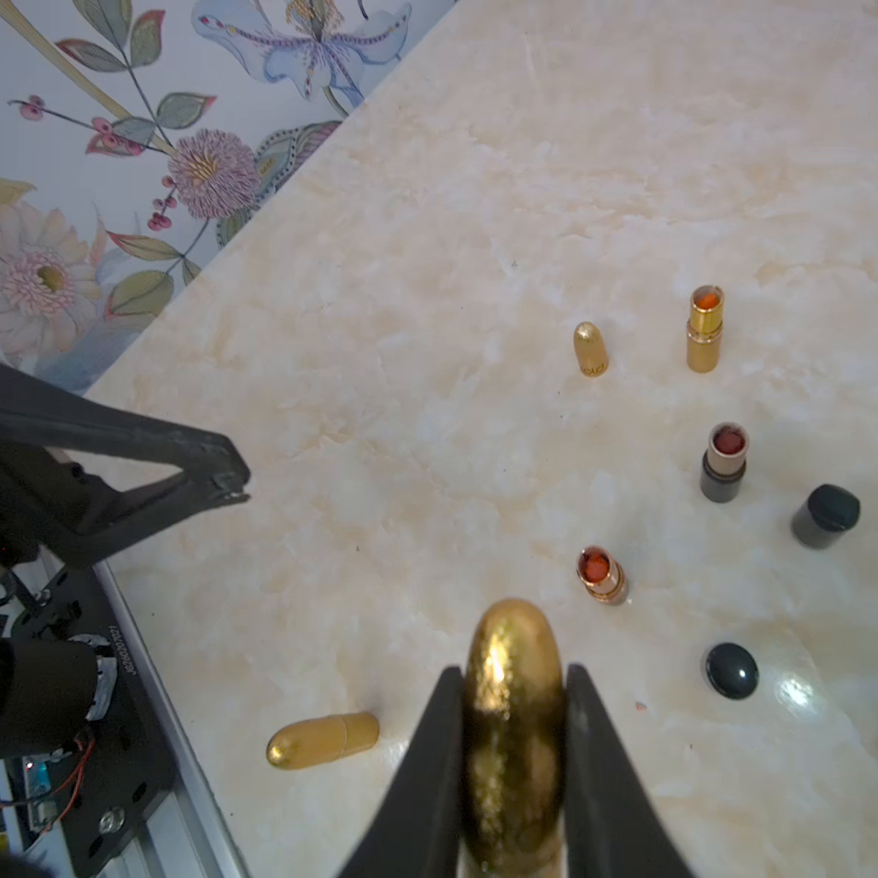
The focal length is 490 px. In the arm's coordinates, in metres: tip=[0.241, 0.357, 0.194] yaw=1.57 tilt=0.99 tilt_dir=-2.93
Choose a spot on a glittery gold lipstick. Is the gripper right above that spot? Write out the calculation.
Glittery gold lipstick: pixel (513, 729)
Spot straight below the gripper: (515, 701)
Gap right in the picture ≈ 0.004 m
Gap up in the picture ≈ -0.004 m
Picture right, in the arm's axes = (cos(yaw), sin(yaw)) = (cos(1.57), sin(1.57)) = (0.001, 1.000)
Picture up, in the arm's axes = (-sin(yaw), cos(yaw)) = (-1.000, 0.001)
Move = gap right · picture right + gap up · picture up = 0.004 · (0.001, 1.000) + (-0.004) · (-1.000, 0.001) = (0.004, 0.004) m
New position = tip + move = (0.241, 0.357) + (0.004, 0.004) = (0.245, 0.361) m
Distance to move = √(0.004² + 0.004²) = 0.006 m
Lined up (within 0.02 m)? 0.006 < 0.02, so yes
